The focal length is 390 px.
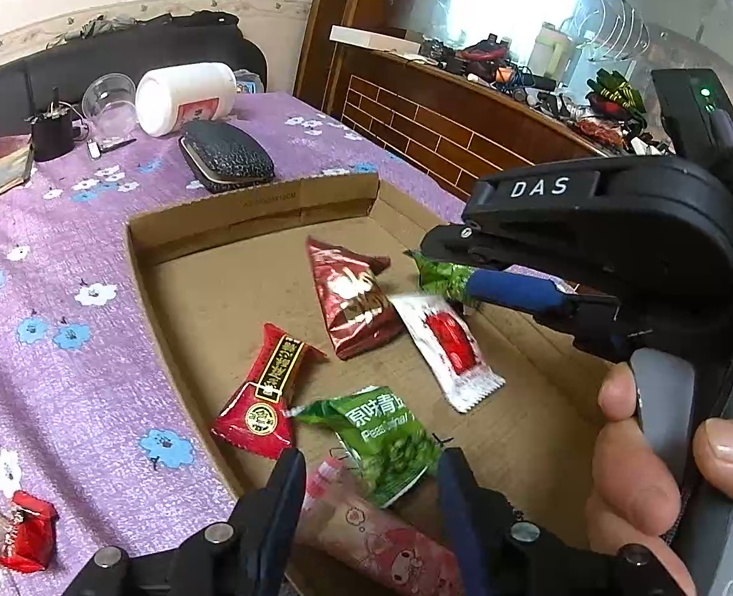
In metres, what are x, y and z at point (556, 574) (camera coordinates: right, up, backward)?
(0.037, -0.051, -0.053)

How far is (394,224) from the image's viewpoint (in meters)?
0.32

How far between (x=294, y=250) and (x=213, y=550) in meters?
0.23

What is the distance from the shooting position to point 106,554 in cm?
5.6

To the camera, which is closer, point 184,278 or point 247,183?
point 184,278

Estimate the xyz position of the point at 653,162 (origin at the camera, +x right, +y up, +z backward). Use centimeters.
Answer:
(6.8, 3.6, -7.1)

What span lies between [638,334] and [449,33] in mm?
1386

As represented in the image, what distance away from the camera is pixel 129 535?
0.11m

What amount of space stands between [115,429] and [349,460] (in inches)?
4.37

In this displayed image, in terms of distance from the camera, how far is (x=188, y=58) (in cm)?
112.3

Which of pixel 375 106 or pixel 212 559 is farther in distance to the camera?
pixel 375 106

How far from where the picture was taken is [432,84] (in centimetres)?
94.2

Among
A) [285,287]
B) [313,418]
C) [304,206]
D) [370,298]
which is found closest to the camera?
[313,418]

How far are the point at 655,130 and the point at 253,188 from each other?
36.36 inches

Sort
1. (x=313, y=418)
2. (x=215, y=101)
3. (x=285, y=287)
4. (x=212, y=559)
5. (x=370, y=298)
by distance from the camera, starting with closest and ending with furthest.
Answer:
(x=212, y=559), (x=313, y=418), (x=370, y=298), (x=285, y=287), (x=215, y=101)

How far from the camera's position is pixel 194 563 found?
57mm

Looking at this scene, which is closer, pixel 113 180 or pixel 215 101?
pixel 113 180

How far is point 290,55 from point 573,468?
1900 mm

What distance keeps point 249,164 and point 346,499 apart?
26.9cm

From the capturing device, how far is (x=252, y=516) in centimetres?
7.7

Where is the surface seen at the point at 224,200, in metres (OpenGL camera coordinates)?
(-0.093, 0.067, -0.241)

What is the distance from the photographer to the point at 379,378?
0.20 meters

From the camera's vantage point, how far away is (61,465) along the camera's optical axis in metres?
0.12
